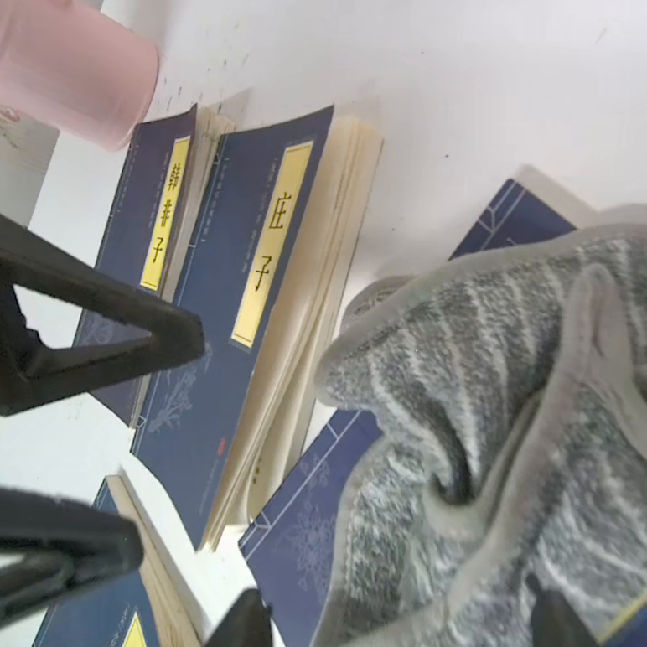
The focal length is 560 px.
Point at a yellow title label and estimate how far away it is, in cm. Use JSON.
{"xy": [297, 157], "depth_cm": 26.6}
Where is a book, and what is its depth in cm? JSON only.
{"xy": [219, 430], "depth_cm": 25.6}
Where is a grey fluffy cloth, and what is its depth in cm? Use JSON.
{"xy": [526, 367], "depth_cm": 15.8}
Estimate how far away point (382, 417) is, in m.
0.173
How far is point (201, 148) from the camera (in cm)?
33.2
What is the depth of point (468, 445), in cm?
15.8
